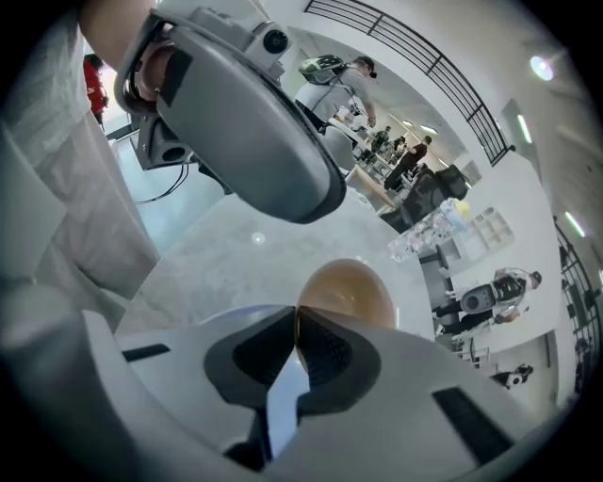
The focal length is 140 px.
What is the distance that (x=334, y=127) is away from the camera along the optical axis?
91.7cm

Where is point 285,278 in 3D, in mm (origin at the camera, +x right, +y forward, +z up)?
(-22, 220, -64)

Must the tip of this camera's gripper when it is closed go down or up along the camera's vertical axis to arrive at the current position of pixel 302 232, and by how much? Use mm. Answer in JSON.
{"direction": "up", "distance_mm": 65}

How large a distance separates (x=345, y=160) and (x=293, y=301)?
1.245m

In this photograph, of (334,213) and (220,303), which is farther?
(334,213)

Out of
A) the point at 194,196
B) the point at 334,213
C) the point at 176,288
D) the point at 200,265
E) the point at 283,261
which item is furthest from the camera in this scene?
the point at 194,196

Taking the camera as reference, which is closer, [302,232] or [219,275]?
[219,275]

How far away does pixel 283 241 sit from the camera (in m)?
0.254

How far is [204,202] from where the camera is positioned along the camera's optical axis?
1087 millimetres

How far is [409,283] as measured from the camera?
34.9cm

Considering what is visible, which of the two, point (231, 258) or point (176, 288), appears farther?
point (231, 258)

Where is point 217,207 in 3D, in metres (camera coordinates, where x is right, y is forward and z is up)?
(-0.150, 0.234, 0.055)

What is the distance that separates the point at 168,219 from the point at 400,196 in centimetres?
507.2

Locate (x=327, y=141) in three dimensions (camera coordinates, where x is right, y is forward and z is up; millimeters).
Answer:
(225, 1021, 786)

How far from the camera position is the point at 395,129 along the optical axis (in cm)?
399.7

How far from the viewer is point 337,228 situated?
1.112 feet

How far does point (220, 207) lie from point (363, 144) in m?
1.804

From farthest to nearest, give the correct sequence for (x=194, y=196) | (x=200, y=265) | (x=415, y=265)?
(x=194, y=196)
(x=415, y=265)
(x=200, y=265)

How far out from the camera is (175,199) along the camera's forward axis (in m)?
0.974

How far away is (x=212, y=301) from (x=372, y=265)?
1.095 feet

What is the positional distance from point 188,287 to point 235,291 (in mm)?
63

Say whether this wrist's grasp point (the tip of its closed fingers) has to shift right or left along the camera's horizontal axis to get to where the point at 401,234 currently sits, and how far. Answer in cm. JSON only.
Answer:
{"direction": "right", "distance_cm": 29.8}

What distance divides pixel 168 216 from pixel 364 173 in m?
1.497

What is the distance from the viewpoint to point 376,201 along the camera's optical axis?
0.887 metres

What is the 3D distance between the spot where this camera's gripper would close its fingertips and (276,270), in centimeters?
11.7

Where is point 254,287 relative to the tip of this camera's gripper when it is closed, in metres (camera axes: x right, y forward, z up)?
(-0.057, 0.086, -0.019)

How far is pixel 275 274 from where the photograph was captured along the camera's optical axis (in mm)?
216
